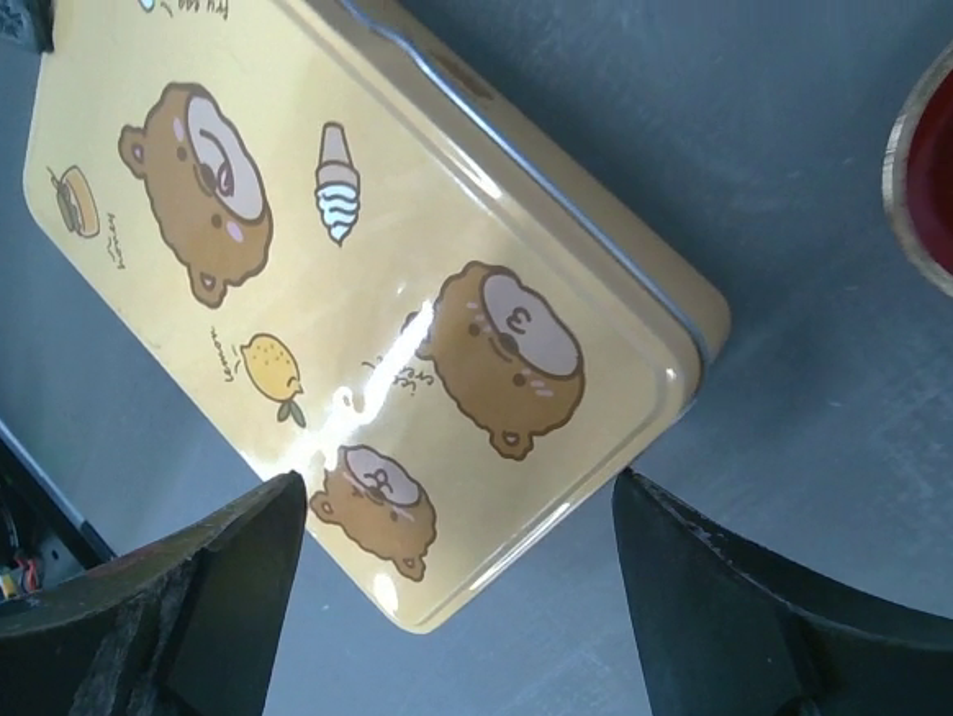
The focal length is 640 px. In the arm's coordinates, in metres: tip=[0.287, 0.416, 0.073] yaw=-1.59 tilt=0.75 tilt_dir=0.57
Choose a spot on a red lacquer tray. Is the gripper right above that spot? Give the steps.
Red lacquer tray: pixel (942, 154)
Where the gripper would land: (461, 483)
Gap right in the image ~ 0.089 m
Gap up in the image ~ 0.074 m
Image right, in the arm's axes = (cos(yaw), sin(yaw)) = (cos(-1.59), sin(-1.59)) = (-0.019, -1.000)
Image up, in the arm's axes = (-sin(yaw), cos(yaw)) = (1.000, -0.019)
Move = gap right * image right + gap up * image up = 0.089 * (-0.019, -1.000) + 0.074 * (1.000, -0.019) = (0.072, -0.090) m
New position = tip + move = (0.287, 0.416) + (0.072, -0.090) = (0.359, 0.326) m
Length of the move = sqrt(0.072**2 + (-0.090)**2) = 0.115 m
Lined up (within 0.02 m)? 0.115 >= 0.02, so no
